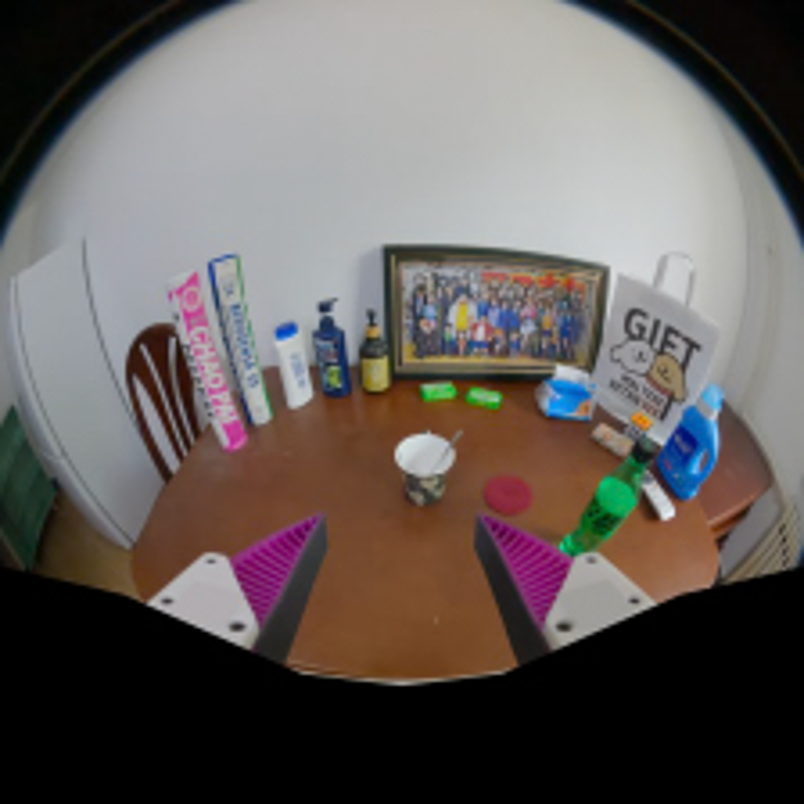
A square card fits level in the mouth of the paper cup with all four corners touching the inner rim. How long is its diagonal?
84 millimetres
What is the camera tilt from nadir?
54°
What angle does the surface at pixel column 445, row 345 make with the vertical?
11°
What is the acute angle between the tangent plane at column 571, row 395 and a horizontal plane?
80°
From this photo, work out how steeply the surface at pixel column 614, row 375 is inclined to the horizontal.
86°
